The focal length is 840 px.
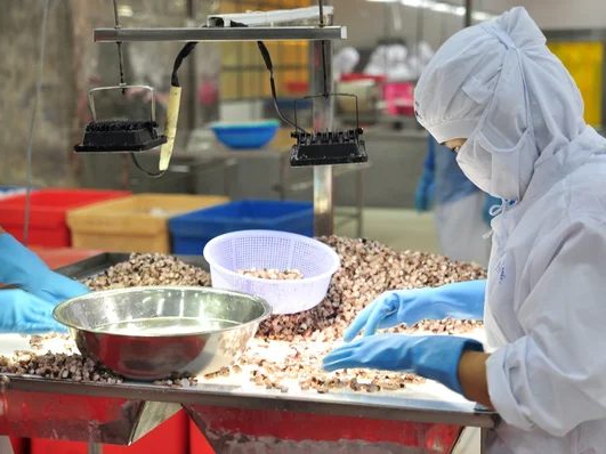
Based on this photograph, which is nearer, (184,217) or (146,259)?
(146,259)

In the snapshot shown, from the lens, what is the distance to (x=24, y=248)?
7.47 feet

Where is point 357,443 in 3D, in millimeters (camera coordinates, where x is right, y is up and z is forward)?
(102, -403, 1569)

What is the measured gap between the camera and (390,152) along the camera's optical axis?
6432mm

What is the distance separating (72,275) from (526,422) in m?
1.57

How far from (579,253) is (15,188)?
3924 millimetres

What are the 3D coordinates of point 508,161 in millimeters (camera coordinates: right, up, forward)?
(363, 116, 1487)

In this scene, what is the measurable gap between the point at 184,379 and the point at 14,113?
142 inches

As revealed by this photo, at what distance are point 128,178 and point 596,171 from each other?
4178 millimetres

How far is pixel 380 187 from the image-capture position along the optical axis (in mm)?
6725

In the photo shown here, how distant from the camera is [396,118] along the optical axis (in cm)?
653

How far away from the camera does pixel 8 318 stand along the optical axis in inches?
70.5

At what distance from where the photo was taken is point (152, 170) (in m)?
5.57

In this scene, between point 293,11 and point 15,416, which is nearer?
point 15,416

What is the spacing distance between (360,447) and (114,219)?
8.51ft

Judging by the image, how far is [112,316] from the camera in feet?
6.24

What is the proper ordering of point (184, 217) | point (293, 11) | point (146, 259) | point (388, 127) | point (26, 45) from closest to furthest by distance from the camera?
point (293, 11) → point (146, 259) → point (184, 217) → point (26, 45) → point (388, 127)

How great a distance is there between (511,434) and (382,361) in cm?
27

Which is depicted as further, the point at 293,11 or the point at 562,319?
the point at 293,11

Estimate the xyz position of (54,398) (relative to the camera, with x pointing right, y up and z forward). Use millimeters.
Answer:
(-496, -342, 1684)

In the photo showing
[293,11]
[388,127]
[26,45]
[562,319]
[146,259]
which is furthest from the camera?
[388,127]

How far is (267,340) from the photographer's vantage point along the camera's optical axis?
1.97 m

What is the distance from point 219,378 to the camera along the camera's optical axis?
1681 millimetres
